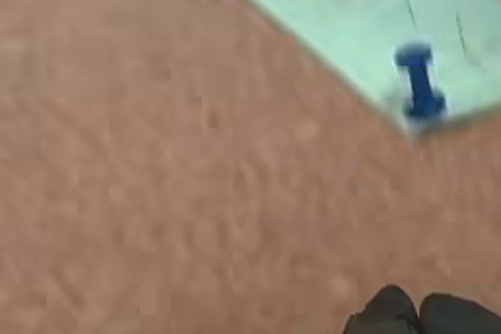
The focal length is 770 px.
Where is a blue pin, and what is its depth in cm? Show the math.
Location: (418, 80)
Edges: (411, 41), (428, 121)
Size in pixels = sqrt((428 - 411)^2 + (121 - 41)^2) = 82 px
Physical size ≈ 1.5 cm
Depth = focal length * physical size / size in pixels = 770 * 1.5 / 82 = 14.1 cm
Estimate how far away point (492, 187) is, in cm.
13.0
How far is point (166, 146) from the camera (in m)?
0.131
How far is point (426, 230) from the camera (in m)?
0.122
